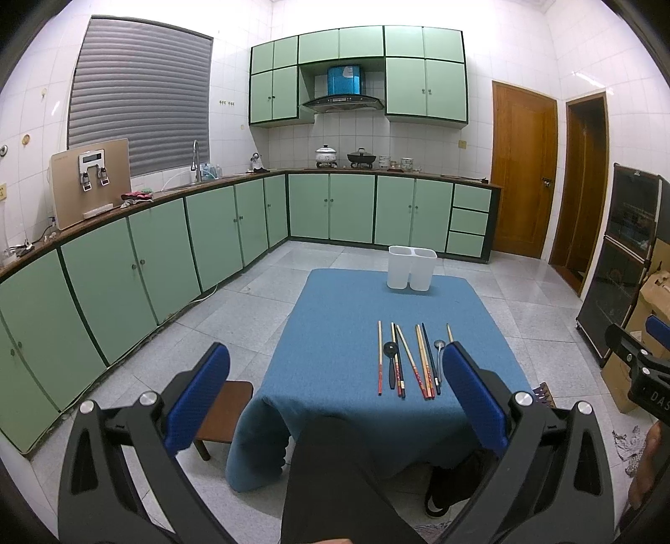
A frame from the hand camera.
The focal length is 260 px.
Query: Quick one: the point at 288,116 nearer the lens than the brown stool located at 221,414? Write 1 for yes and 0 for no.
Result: 0
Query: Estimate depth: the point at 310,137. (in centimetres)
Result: 279.3 centimetres.
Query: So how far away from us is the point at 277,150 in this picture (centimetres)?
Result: 297.1 centimetres.
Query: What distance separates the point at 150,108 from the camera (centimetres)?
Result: 127.1 centimetres.
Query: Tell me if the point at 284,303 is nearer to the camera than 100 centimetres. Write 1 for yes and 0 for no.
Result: 0
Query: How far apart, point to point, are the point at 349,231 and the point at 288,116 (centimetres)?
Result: 142.8 centimetres.
